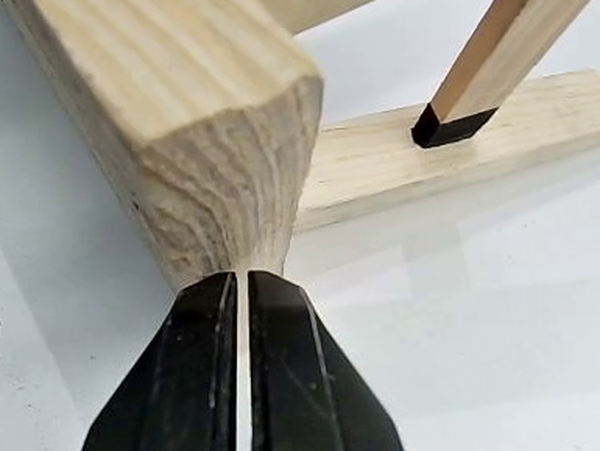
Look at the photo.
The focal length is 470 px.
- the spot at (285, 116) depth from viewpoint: 7 centimeters
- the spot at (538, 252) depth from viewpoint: 22 centimeters
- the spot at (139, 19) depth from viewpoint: 7 centimeters
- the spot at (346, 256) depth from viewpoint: 20 centimeters
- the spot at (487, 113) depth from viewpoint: 20 centimeters
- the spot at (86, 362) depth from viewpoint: 16 centimeters
